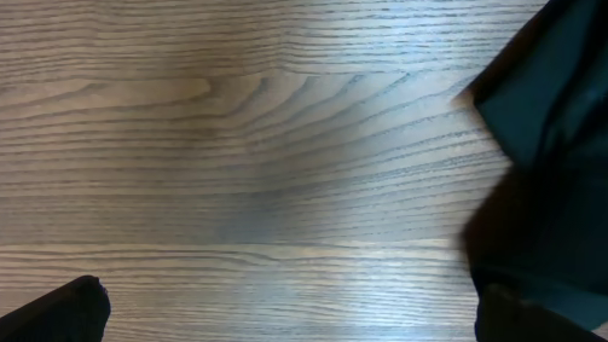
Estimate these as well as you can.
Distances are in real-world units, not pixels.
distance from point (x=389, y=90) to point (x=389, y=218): 9.1 centimeters
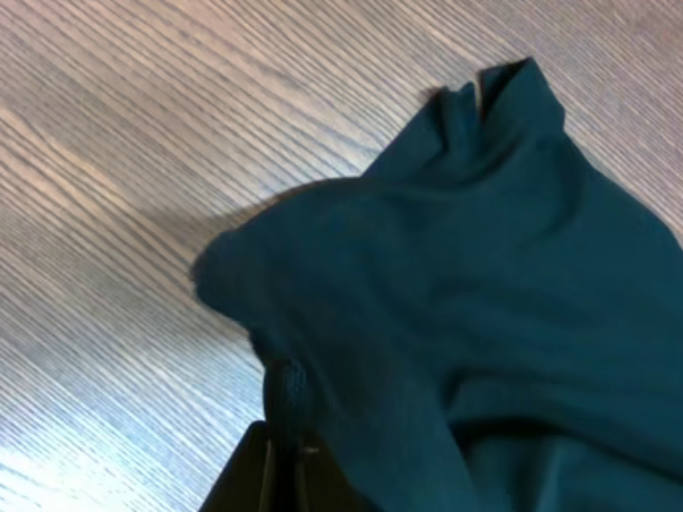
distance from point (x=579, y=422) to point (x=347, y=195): 21.9 centimeters
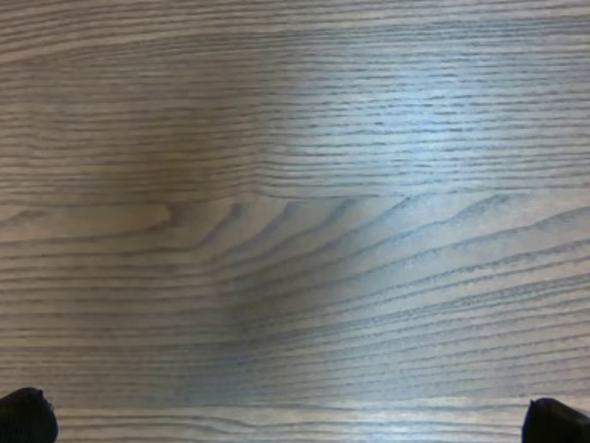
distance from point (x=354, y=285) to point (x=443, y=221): 6.1 centimeters
